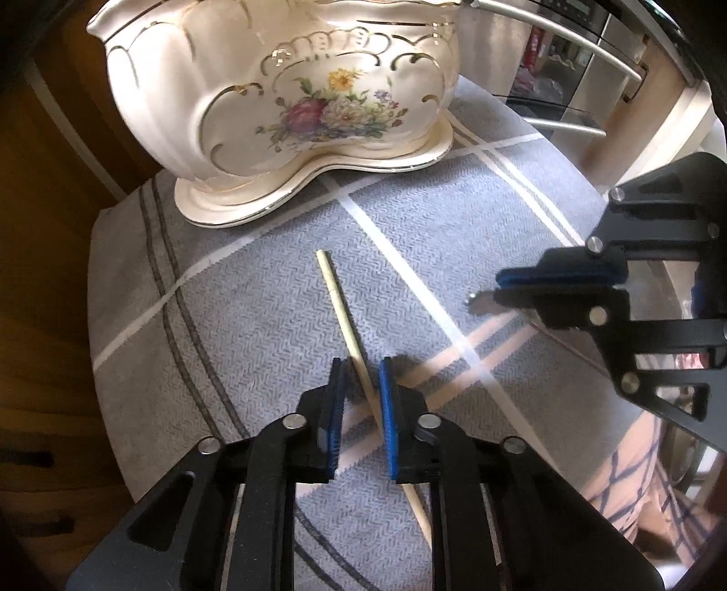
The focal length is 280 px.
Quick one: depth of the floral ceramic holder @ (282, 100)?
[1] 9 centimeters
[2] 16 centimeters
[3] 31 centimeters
1
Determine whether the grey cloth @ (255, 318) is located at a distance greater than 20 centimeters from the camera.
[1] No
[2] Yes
1
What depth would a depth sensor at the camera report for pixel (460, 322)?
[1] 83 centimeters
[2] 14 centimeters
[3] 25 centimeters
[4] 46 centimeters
2
